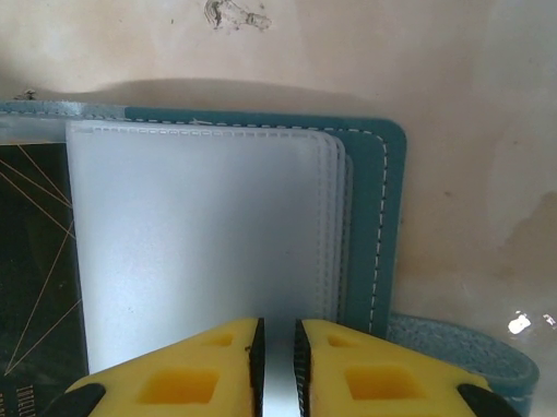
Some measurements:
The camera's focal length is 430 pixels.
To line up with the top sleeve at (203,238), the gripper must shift left.
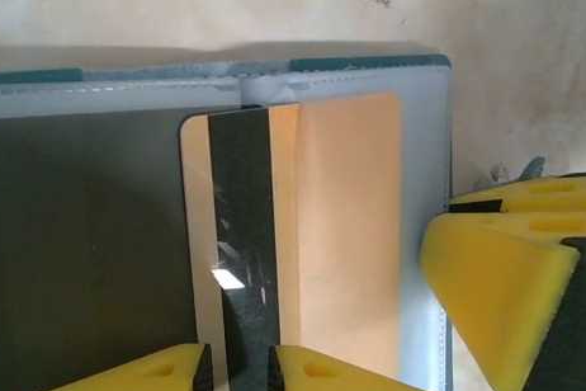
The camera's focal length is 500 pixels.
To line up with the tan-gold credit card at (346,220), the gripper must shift right.
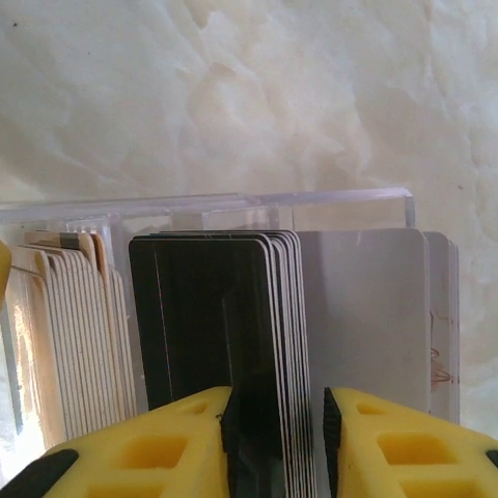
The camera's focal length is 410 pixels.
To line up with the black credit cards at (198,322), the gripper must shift left.
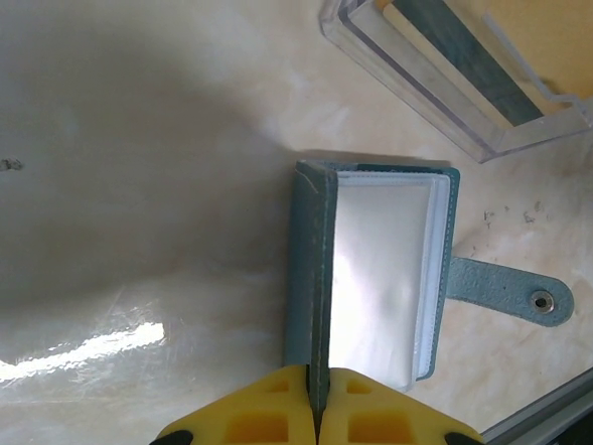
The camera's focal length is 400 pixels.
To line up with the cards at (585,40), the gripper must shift right.
